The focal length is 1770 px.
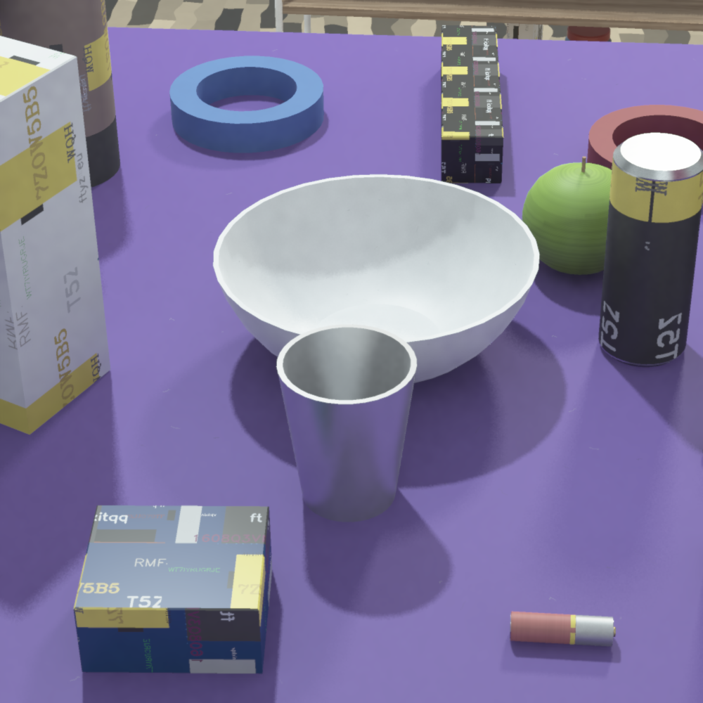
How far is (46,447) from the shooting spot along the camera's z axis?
1.00 metres

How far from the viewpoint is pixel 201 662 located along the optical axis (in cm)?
84.9

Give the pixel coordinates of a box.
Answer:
(470,105)

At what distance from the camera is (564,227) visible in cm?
110.8

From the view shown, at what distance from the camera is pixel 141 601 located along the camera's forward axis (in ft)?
2.74

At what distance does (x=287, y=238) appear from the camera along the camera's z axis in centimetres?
111.5

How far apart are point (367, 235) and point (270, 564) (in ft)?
0.98

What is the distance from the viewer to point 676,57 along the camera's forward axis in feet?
4.66

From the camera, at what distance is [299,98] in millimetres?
1315

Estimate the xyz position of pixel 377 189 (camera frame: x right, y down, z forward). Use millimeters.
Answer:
(17, -104, 1129)

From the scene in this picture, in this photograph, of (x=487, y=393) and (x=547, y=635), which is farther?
(x=487, y=393)

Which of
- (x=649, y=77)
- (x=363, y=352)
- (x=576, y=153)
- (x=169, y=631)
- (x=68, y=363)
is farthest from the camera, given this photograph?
(x=649, y=77)

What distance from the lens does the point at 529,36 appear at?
2.64 m

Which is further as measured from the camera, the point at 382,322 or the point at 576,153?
the point at 576,153

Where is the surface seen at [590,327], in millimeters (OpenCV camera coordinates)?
(149, -15, 1098)

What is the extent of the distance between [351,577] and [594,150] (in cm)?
45.4

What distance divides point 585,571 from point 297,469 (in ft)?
0.57

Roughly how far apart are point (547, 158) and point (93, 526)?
53.5cm
